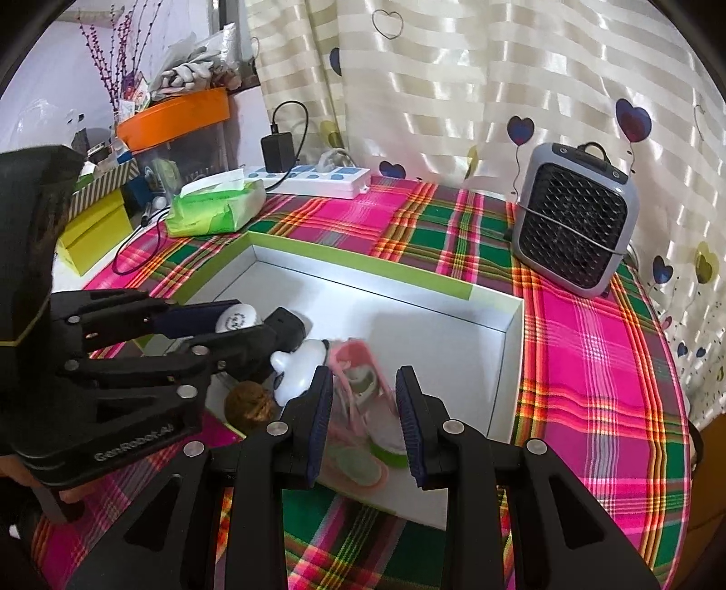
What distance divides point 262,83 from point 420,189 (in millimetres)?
360

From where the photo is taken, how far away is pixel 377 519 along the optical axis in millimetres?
109

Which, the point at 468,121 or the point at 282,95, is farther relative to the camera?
the point at 282,95

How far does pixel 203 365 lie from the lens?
10.1 centimetres

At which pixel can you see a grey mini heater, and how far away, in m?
[574, 223], 0.187 m

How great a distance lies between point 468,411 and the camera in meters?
0.15

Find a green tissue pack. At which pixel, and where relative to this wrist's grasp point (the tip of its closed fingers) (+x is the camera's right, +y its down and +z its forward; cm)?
[216,204], offset (-18.8, -16.4, 17.8)

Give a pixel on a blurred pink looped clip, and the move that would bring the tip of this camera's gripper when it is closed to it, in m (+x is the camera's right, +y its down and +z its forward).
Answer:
(359, 377), offset (-0.002, -0.006, -0.015)

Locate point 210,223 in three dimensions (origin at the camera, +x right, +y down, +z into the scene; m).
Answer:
(-0.186, -0.100, 0.298)

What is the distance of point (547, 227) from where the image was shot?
210mm

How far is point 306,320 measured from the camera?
20.7 centimetres

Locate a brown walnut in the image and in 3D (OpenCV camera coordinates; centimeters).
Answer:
(251, 404), at (-5.9, 5.3, 13.4)

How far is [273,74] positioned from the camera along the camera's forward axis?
35.2 cm

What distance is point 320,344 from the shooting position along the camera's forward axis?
0.522 ft

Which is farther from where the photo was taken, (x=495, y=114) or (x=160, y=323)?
(x=495, y=114)

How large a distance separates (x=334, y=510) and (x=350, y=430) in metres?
0.05

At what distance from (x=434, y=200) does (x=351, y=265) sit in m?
0.22

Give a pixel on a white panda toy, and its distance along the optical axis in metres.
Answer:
(297, 370), 0.146 metres

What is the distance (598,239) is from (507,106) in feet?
0.73

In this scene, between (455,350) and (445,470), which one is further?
(455,350)

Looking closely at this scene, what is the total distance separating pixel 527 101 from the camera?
24.4cm

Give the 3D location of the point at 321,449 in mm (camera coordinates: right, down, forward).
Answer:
(-13, 47, 82)
